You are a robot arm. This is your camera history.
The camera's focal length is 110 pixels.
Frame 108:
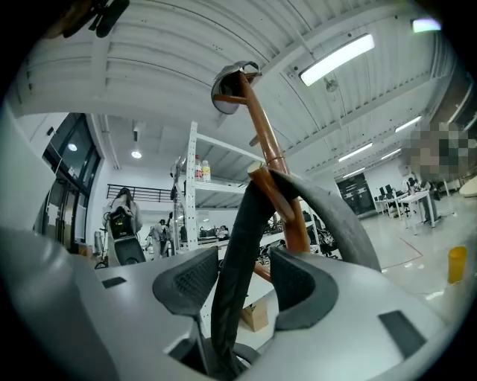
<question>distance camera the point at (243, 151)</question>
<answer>1.07 m.</answer>
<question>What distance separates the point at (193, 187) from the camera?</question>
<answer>0.63 m.</answer>
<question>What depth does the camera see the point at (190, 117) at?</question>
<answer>1.53 m.</answer>
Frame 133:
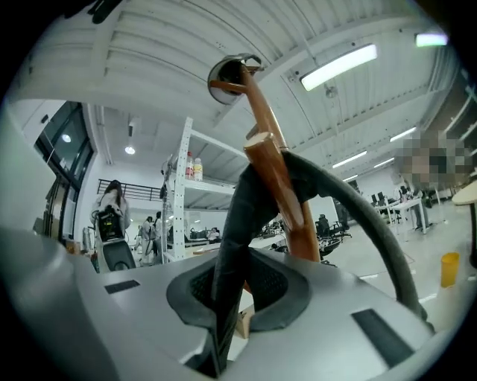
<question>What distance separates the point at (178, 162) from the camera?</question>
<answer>0.59 m.</answer>
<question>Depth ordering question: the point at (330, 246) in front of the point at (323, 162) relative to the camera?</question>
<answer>Yep.</answer>
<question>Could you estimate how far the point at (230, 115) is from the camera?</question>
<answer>1.47 m.</answer>
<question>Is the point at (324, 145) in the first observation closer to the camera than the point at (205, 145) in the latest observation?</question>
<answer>Nope.</answer>
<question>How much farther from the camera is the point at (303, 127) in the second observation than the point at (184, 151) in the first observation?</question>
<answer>1.05 m.</answer>
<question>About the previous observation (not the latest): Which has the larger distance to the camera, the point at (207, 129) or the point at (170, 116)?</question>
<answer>The point at (207, 129).</answer>
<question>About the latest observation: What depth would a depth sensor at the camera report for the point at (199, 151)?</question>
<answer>0.94 m.</answer>
